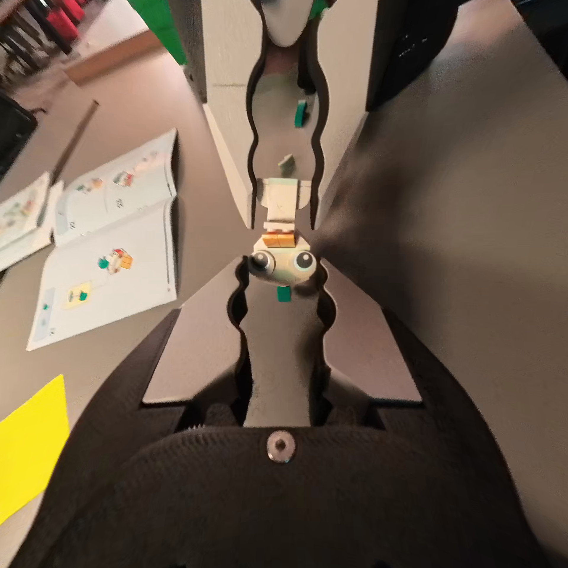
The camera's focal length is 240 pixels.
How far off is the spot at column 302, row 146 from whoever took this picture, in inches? 9.1 in.
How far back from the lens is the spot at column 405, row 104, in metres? 0.210 m.
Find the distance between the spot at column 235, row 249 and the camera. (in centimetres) 20.5 cm.
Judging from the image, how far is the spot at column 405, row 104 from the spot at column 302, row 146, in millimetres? 95 mm.
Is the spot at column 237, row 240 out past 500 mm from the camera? No.
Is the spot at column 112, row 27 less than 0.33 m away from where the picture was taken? No.
